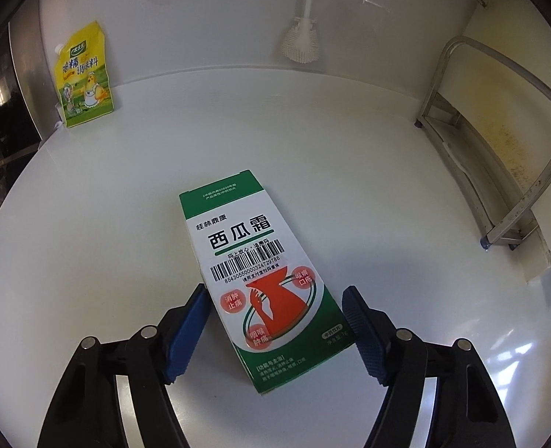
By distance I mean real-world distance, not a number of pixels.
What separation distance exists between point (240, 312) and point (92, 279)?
11.8cm

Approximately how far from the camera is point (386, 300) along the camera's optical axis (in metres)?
0.12

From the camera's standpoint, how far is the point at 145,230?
0.477 feet

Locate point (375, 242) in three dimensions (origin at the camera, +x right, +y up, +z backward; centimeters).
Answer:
(7.1, -1.3, -15.0)

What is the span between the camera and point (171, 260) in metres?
0.13

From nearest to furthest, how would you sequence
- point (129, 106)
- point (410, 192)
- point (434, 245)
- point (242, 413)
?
1. point (242, 413)
2. point (434, 245)
3. point (410, 192)
4. point (129, 106)

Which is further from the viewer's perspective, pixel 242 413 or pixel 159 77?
pixel 159 77

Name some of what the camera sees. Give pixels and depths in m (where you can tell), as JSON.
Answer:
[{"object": "metal rack", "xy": [498, 160]}, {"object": "white counter", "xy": [111, 223], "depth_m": 0.147}, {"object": "yellow pouch", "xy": [83, 75]}, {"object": "white brush", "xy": [301, 46], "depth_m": 0.212}]

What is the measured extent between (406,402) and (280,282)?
0.07 meters

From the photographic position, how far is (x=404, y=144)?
23.3 cm

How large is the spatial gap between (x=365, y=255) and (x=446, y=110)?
0.28 meters

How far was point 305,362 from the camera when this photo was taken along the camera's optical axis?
82 mm

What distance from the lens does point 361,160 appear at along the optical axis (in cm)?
20.4

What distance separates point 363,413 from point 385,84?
358 millimetres

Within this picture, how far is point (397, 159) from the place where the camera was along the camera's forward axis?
21.2 centimetres

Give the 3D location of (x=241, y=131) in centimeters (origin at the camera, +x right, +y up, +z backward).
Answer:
(-3.5, 9.5, -21.9)

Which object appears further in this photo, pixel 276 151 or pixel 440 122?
pixel 440 122

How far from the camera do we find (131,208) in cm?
15.6
